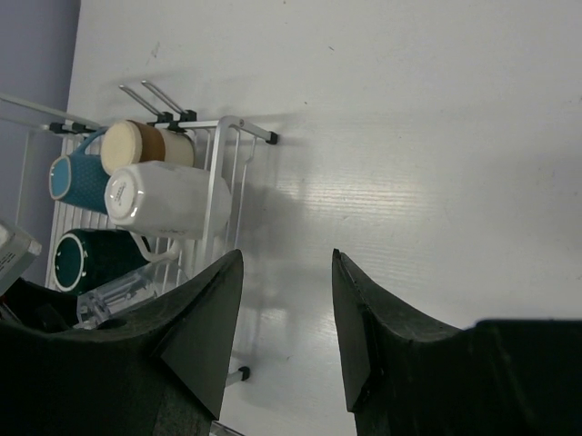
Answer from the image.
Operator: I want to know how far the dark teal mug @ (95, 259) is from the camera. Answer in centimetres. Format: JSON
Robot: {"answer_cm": 41.3}
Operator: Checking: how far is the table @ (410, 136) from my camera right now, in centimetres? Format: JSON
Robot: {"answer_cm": 36.7}
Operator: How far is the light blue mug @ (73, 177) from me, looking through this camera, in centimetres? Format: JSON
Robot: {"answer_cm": 40.1}
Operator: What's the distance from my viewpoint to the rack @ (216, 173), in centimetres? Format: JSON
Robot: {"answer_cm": 36.7}
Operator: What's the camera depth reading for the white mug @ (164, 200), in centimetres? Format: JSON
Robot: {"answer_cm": 33.8}
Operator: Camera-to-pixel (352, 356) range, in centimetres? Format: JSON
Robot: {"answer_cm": 9.3}
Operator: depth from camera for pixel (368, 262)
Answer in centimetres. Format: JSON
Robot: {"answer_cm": 37.9}
